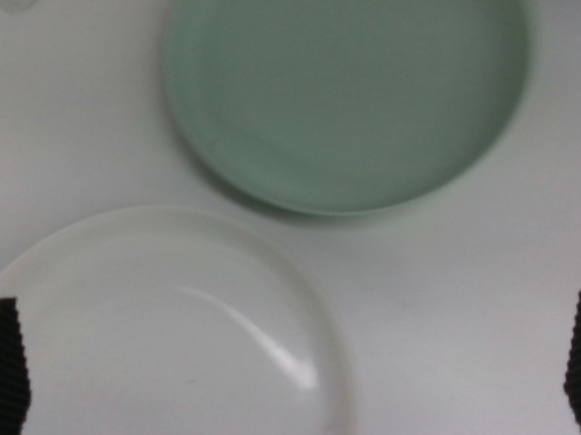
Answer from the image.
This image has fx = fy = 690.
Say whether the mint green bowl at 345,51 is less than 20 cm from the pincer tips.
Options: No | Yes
No
